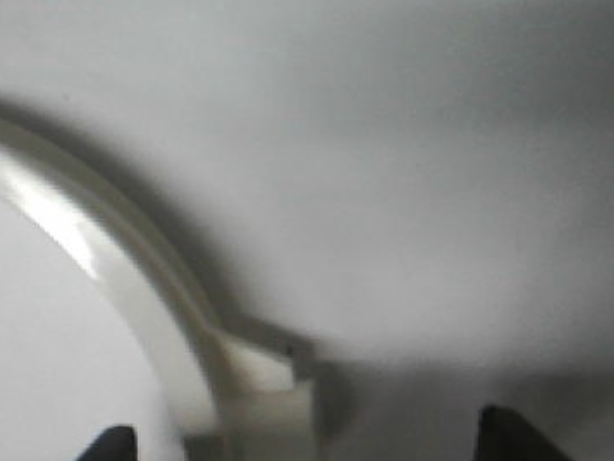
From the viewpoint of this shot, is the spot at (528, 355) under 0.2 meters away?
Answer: Yes
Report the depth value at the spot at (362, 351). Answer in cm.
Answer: 13.5 centimeters
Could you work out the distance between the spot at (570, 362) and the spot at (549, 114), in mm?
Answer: 39 millimeters
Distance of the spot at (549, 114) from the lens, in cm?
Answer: 13.0 centimeters
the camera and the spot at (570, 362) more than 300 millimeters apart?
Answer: No
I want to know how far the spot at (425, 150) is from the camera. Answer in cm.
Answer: 13.2 centimeters
